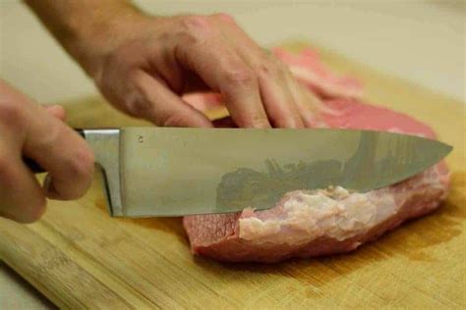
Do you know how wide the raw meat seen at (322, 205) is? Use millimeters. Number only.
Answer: 127
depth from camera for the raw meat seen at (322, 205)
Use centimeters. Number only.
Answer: 66.9
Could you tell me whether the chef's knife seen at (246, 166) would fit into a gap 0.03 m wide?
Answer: no
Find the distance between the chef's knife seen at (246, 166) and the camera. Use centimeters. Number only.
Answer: 65.8
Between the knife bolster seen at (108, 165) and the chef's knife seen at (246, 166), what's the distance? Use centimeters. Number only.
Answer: 8.6
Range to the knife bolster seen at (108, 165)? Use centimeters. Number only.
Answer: 62.2
